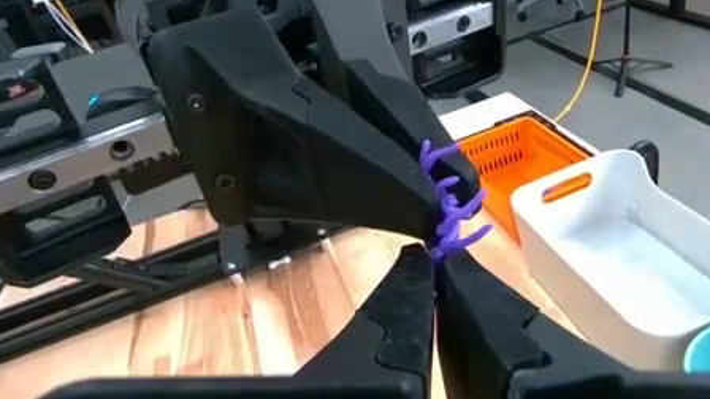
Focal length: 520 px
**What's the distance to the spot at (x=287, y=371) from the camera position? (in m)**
0.477 meters

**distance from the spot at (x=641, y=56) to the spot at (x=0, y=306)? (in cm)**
287.0 centimeters

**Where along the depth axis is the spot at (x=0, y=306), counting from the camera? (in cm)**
65.2 centimeters

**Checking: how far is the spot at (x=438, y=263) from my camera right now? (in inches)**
3.7 inches

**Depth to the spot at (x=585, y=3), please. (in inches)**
123.1 inches

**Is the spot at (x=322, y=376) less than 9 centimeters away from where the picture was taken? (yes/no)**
yes

